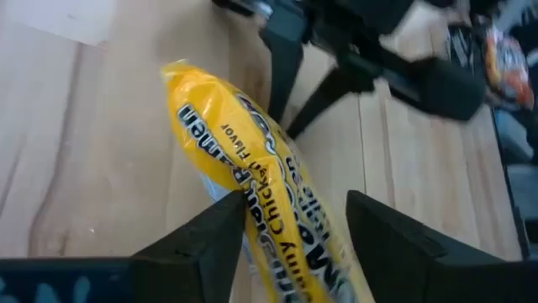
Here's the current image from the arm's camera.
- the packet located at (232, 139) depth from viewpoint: 10.6 cm
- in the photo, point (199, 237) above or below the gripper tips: below
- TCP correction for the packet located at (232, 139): left: 2.5 cm and up: 2.4 cm
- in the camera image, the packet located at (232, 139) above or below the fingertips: above
